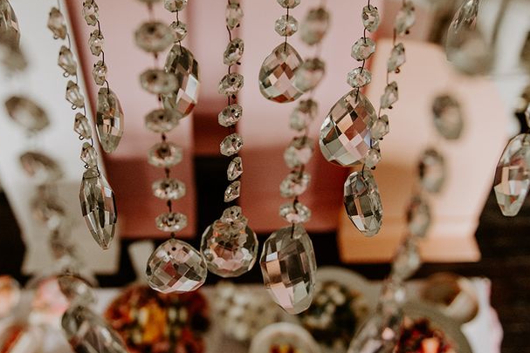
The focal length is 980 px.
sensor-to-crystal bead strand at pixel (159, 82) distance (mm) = 382
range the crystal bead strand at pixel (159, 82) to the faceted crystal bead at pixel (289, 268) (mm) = 133
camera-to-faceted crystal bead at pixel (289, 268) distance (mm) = 464
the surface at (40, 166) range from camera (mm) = 541
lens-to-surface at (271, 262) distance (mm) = 466
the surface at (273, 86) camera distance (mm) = 441
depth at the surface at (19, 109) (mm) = 447
